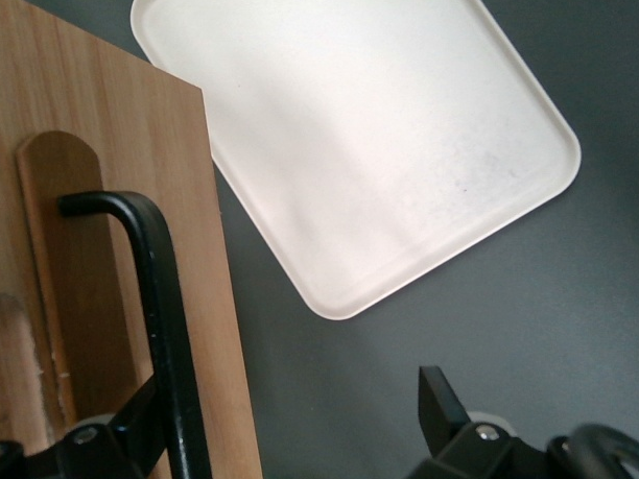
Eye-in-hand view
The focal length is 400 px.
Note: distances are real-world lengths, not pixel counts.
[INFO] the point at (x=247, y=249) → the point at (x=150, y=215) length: 11.3 inches.
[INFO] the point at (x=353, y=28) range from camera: 14.0 inches.
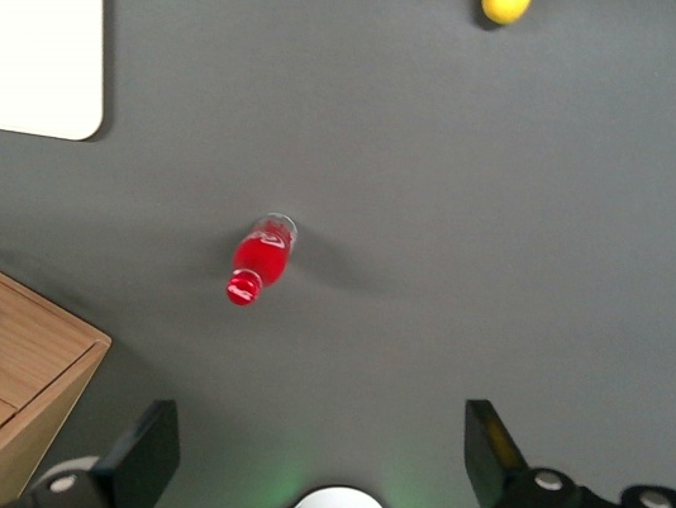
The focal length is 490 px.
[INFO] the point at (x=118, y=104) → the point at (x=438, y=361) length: 20.3 inches.
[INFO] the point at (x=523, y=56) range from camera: 21.4 inches.
